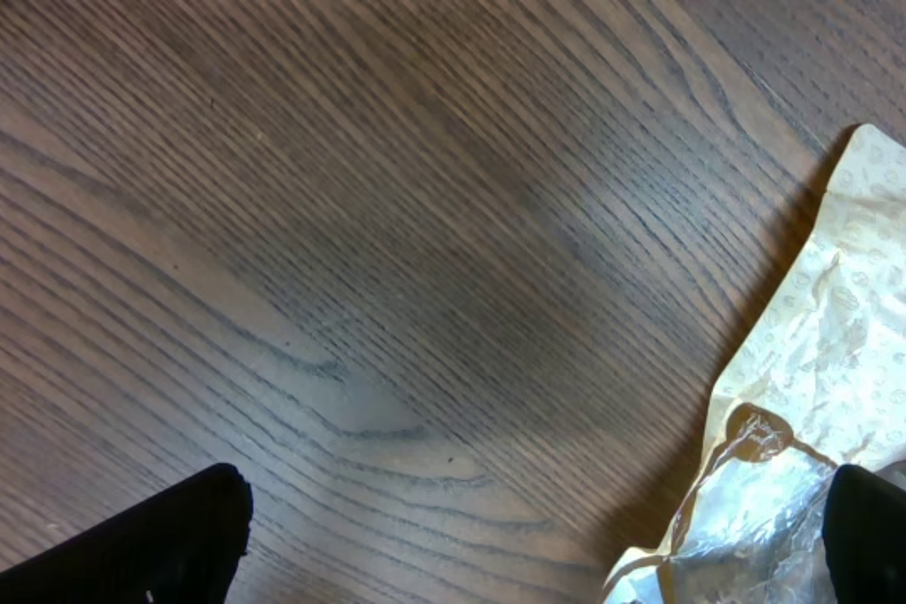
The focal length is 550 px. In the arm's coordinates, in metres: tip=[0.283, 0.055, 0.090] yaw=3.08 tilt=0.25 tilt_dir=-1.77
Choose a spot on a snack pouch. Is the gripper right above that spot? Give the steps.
Snack pouch: pixel (863, 386)
Where the gripper would land: (514, 340)
Gap right in the picture ≈ 0.113 m
Gap up in the picture ≈ -0.009 m
Picture right, in the arm's axes = (cos(yaw), sin(yaw)) = (cos(3.08), sin(3.08)) = (-0.998, 0.062)
Picture up, in the arm's axes = (-sin(yaw), cos(yaw)) = (-0.062, -0.998)
Move = gap right * picture right + gap up * picture up = 0.113 * (-0.998, 0.062) + (-0.009) * (-0.062, -0.998) = (-0.112, 0.016) m
Target = tip + move = (0.283, 0.055) + (-0.112, 0.016) = (0.171, 0.071) m
Length of the move = sqrt((-0.112)^2 + 0.016^2) = 0.113 m
Lined up (within 0.02 m)? 0.113 >= 0.02, so no
